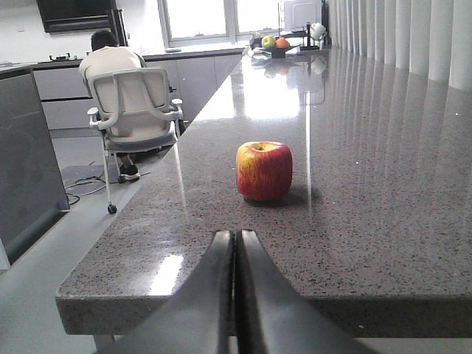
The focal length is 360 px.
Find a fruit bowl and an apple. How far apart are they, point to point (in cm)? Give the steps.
Fruit bowl: pixel (276, 46), depth ≈ 222.7 cm
Apple: pixel (263, 172), depth ≈ 40.0 cm
Gap in the image plane ≈ 77.3 cm
Depth gap = 222.7 - 40.0 = 182.7 cm
Distance = √(gap in the image plane² + depth gap²) = √(77.3² + 182.7²) = 198.4 cm
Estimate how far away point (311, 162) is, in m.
0.539
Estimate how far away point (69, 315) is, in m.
0.305
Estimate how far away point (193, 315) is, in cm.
7.3
